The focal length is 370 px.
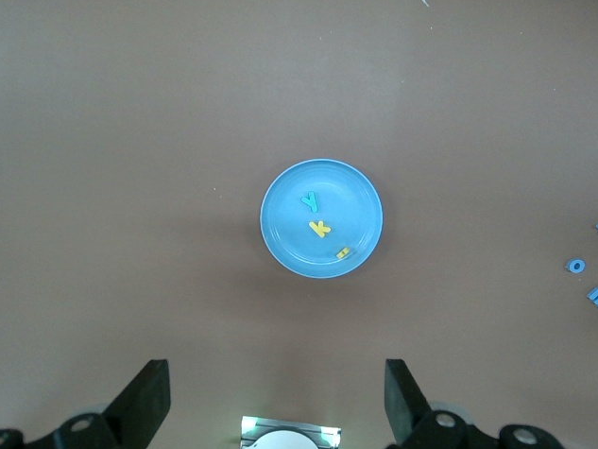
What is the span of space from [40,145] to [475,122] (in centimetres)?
70.8

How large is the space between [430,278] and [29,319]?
28.88 inches

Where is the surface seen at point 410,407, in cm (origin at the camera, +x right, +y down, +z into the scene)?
(3.5, 5.8, 11.4)

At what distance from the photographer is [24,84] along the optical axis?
584mm

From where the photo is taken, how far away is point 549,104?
567 mm

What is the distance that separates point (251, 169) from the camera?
60.2 centimetres

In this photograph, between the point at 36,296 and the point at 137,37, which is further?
the point at 36,296

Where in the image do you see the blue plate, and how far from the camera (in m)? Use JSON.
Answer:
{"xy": [279, 234], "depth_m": 0.615}

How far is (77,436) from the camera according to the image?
9.8 centimetres

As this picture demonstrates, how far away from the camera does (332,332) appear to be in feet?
2.167

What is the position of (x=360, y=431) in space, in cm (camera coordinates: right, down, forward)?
(12.0, 40.4, 70.3)

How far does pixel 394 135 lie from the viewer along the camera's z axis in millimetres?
585

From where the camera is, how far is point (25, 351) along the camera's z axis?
27.12 inches

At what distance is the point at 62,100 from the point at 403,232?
0.596 metres

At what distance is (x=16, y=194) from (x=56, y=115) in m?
0.156

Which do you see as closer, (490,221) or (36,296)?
(490,221)

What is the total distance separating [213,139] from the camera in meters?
0.594

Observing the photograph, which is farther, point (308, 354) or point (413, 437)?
point (308, 354)
